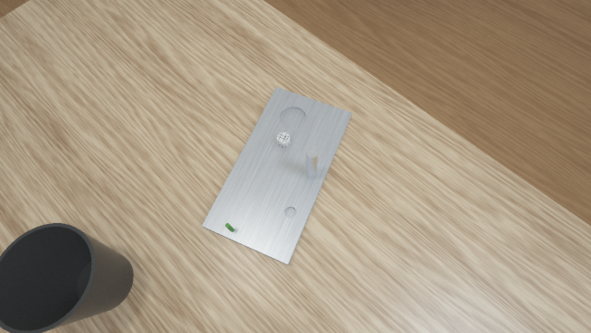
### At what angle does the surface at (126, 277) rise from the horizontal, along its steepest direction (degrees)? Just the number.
82

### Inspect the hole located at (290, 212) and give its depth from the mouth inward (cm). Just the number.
0.5

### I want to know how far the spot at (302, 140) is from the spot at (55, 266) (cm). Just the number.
27.5

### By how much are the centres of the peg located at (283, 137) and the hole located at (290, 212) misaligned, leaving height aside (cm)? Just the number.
8.4

